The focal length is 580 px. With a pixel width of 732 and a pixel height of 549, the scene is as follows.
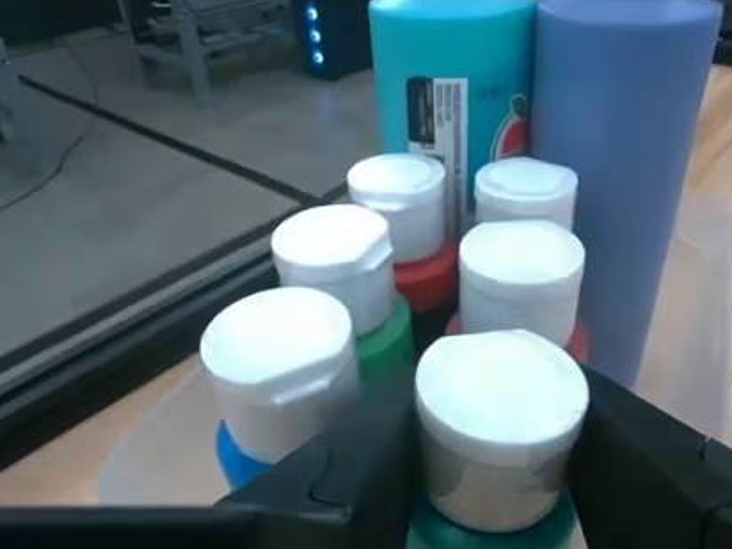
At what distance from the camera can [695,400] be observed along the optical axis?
0.667 feet

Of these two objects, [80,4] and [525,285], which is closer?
[525,285]

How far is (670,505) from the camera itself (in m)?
0.060

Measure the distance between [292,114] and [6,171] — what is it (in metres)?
1.284

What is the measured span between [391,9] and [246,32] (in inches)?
142.53

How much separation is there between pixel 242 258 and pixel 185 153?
2.645 m

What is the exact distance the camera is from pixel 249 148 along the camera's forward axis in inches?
107.89

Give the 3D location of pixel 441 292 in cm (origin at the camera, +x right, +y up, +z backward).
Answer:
(2.1, -0.5, -15.7)

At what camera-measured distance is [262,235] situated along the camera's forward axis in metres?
2.071

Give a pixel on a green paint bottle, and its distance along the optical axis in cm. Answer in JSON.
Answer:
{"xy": [498, 430], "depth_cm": 8.2}

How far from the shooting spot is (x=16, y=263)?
81.82 inches

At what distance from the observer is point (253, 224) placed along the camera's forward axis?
2144 millimetres

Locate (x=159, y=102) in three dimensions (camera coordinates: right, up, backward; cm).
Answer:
(-113.6, 95.8, -340.6)

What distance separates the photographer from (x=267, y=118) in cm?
305.8

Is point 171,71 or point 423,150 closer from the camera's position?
point 423,150

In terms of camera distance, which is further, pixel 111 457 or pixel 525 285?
pixel 111 457

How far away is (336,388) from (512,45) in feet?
0.358

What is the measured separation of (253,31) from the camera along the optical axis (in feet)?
11.368
